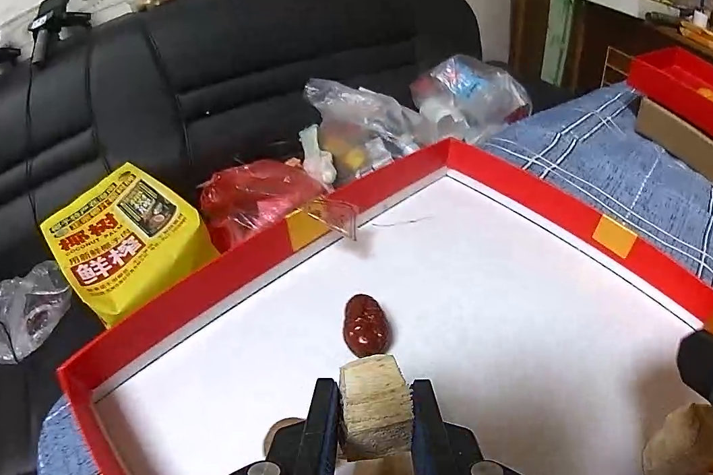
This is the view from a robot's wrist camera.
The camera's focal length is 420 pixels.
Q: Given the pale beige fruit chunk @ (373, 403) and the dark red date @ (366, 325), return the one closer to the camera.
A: the pale beige fruit chunk
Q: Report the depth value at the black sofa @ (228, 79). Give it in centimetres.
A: about 82.4 centimetres
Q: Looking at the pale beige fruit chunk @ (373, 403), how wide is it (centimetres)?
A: about 1.8 centimetres
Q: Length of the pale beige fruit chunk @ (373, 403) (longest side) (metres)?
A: about 0.029 metres
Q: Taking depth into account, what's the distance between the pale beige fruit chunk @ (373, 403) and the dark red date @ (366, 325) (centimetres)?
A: about 6.9 centimetres
